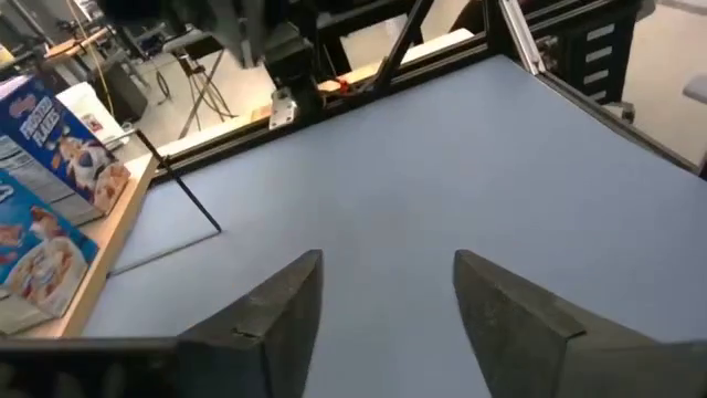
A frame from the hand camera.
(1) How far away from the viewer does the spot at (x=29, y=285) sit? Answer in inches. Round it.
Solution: 9
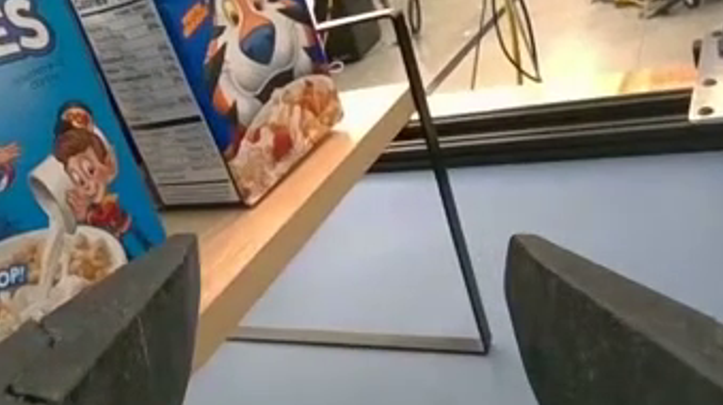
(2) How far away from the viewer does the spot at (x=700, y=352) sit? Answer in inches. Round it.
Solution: 3
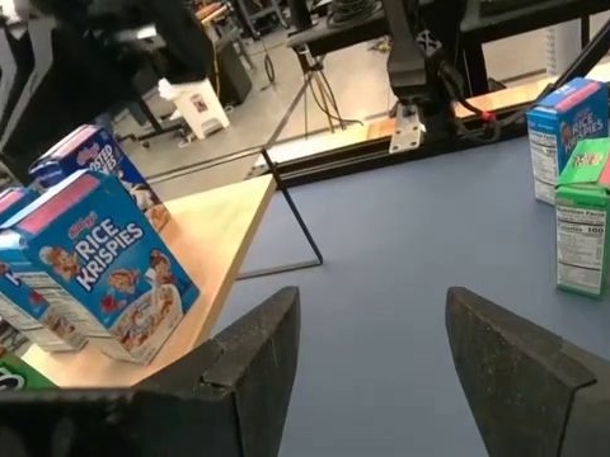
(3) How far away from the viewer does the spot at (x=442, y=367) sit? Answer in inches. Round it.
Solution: 14
